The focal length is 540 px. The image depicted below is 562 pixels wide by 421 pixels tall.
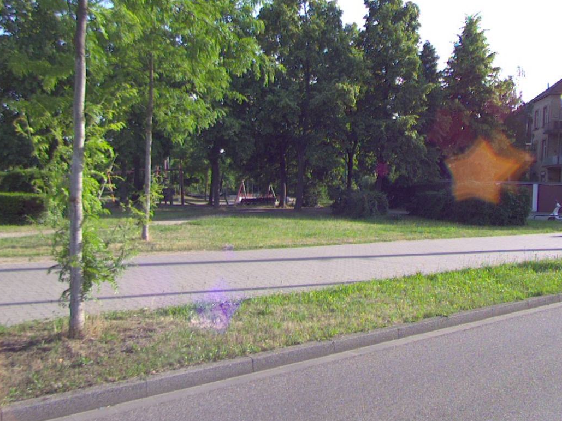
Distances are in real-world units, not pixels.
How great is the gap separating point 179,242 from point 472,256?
6623 mm

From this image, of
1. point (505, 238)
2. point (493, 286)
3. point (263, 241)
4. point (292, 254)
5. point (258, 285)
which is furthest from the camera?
point (505, 238)

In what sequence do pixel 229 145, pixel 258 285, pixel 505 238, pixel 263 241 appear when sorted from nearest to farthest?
pixel 258 285, pixel 263 241, pixel 505 238, pixel 229 145

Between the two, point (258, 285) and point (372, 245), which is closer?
point (258, 285)

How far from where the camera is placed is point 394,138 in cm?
2856

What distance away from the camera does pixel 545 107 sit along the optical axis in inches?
2443

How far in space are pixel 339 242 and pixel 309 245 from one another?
3.92 ft

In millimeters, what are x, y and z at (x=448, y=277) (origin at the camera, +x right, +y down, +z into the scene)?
(2850, 1086, 9087)

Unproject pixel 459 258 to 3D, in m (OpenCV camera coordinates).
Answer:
(3.93, 1.02, 11.76)

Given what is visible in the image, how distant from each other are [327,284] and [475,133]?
2708cm

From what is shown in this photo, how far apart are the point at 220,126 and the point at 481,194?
42.1 feet

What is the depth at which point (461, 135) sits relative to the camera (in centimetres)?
3167

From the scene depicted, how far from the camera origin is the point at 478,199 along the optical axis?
2444 cm

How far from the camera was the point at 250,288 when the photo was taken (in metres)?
7.74

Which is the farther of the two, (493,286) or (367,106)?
(367,106)

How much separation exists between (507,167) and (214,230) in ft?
162

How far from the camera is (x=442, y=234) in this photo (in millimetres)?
17293

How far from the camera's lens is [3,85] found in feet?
86.2

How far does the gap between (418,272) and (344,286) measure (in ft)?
6.72

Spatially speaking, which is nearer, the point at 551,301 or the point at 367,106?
the point at 551,301

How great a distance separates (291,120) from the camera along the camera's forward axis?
3003 cm

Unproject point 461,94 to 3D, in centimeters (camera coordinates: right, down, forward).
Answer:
(1150, -713, 3392)

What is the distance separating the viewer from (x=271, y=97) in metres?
26.4
